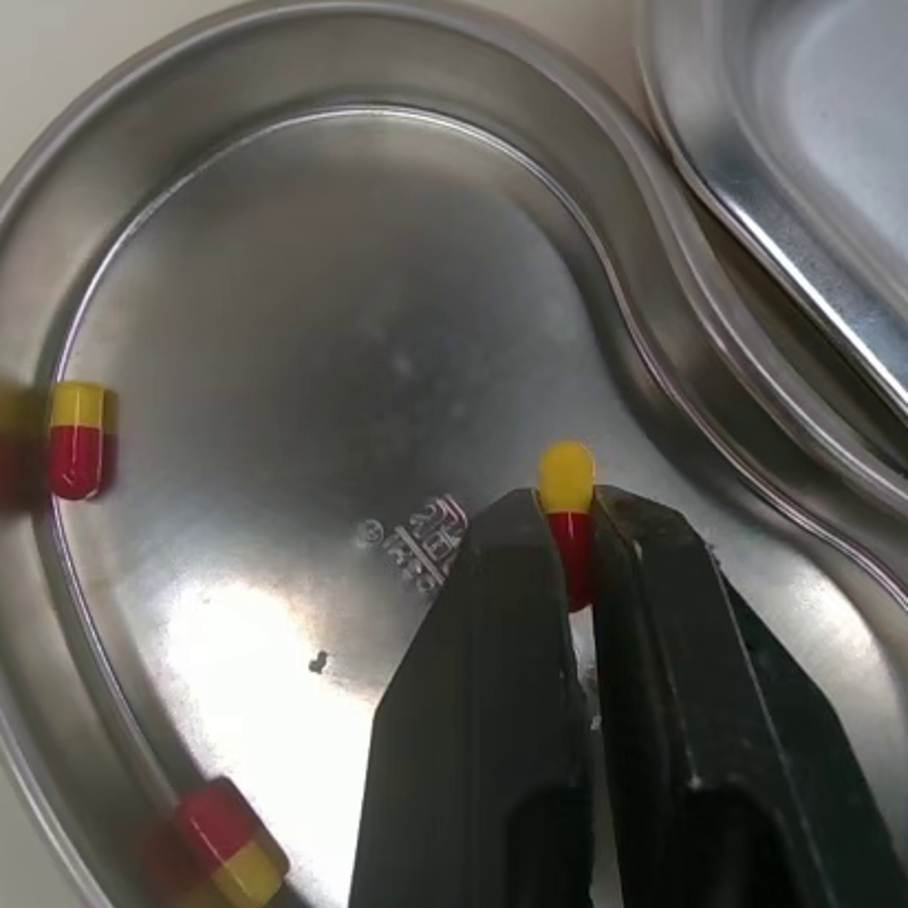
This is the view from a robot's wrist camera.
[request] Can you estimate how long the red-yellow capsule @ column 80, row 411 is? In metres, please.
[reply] 0.017 metres end to end.
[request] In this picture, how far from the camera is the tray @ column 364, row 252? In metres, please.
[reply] Somewhere near 0.141 metres.
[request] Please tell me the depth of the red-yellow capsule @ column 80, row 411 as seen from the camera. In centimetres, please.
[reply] The red-yellow capsule @ column 80, row 411 sits about 12.8 centimetres away.
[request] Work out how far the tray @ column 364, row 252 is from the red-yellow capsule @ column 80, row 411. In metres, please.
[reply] 0.050 metres or so.
